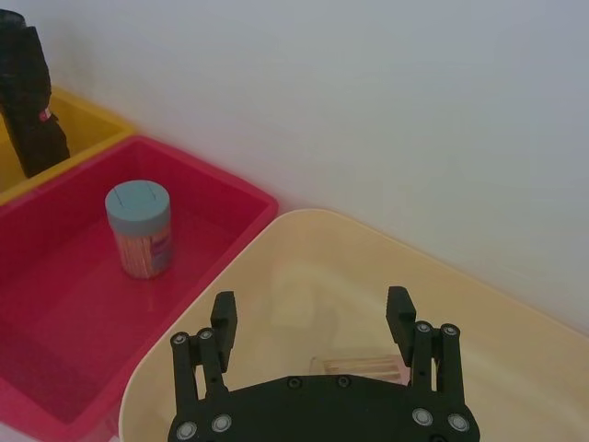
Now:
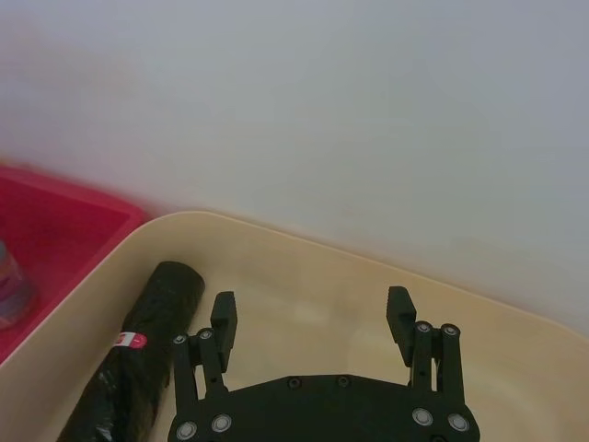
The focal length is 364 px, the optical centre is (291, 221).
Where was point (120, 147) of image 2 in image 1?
[276, 146]
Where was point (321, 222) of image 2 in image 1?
[437, 239]
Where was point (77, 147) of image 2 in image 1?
[234, 139]
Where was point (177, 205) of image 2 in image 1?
[305, 202]
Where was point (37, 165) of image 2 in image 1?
[186, 146]
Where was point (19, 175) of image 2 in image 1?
[174, 152]
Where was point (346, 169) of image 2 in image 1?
[479, 200]
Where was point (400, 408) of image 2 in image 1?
on the gripper
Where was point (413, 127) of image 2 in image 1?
[554, 176]
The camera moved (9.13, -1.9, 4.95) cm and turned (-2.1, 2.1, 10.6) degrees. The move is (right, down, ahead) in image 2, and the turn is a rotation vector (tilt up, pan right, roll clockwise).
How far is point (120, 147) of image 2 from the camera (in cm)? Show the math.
Same point in image 1: (276, 146)
Lens distortion: small
Corrected for the turn = (276, 146) rotated by (2.1, -2.1, -10.6) degrees = (248, 137)
Shift in x = 248 - 120 = 128 px
Pixels from centre = 248 - 291 = -43 px
Depth = (focal length * move right - pixels from centre * move ahead) / shift = (364 * 9.13 - (-43) * 4.95) / 128 = (3323.32 - (-212.85)) / 128 = 3536.17 / 128 = 27.6 cm
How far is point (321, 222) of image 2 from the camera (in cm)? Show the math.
Same point in image 1: (437, 239)
Lens distortion: small
Corrected for the turn = (437, 239) rotated by (2.1, -2.1, -10.6) degrees = (421, 200)
Shift in x = 421 - 321 = 100 px
Pixels from centre = 421 - 291 = 130 px
Depth = (focal length * move right - pixels from centre * move ahead) / shift = (364 * 9.13 - 130 * 4.95) / 100 = (3323.32 - 643.5) / 100 = 2679.82 / 100 = 26.8 cm
